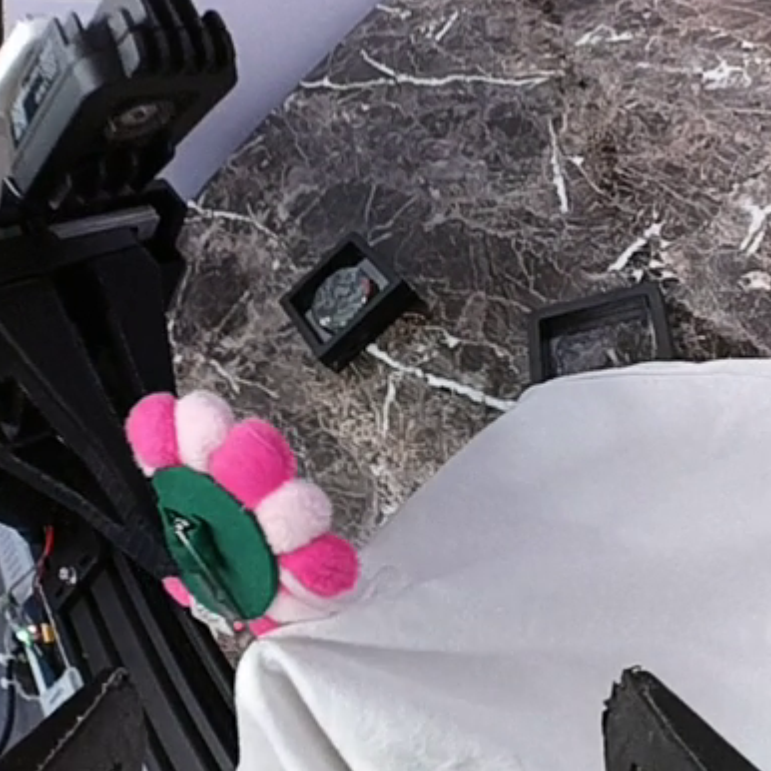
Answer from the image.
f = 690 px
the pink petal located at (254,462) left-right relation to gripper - Left
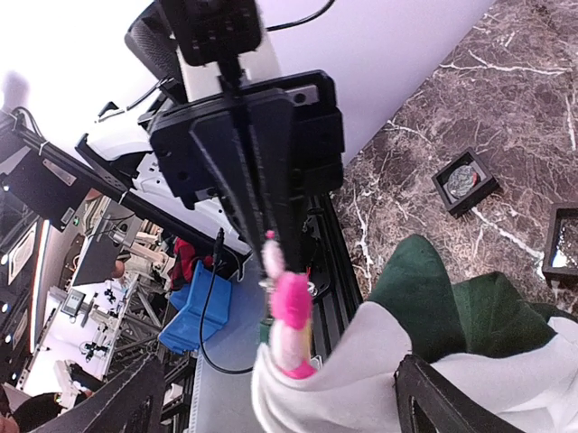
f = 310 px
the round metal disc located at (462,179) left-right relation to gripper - Right
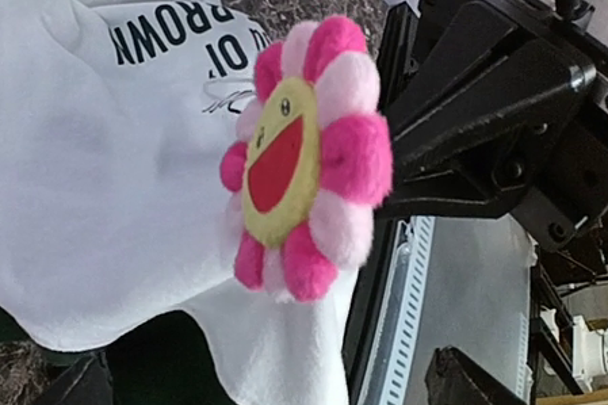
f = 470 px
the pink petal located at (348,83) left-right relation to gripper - Right
